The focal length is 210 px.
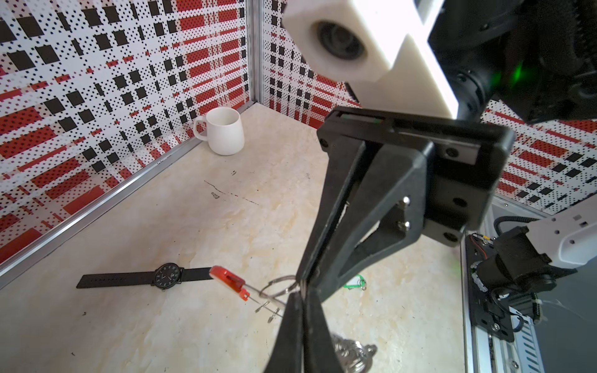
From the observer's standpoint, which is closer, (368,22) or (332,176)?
(368,22)

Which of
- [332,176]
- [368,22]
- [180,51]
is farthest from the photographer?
[180,51]

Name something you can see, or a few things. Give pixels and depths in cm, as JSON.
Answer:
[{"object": "white mug", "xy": [224, 131], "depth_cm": 51.4}, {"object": "black wristwatch", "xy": [166, 275], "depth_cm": 36.1}]

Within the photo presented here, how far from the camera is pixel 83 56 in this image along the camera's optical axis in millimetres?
350

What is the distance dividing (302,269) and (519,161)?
0.734 m

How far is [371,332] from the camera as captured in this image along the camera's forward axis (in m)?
0.360

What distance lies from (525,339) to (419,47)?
57.6 cm

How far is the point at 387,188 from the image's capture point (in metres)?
0.098

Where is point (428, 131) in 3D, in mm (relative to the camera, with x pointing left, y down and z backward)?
(-66, -26, -108)

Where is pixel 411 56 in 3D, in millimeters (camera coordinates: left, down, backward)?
(-41, -45, -78)

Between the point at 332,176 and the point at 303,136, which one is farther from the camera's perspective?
the point at 303,136

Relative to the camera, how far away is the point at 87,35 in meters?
0.344

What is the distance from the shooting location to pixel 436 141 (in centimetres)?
10.4

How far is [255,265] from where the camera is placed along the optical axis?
15.83 inches

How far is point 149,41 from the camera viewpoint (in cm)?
43.0

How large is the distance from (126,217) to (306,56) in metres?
0.503

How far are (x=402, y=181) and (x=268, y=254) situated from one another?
0.365 m

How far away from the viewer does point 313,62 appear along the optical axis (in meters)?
0.083
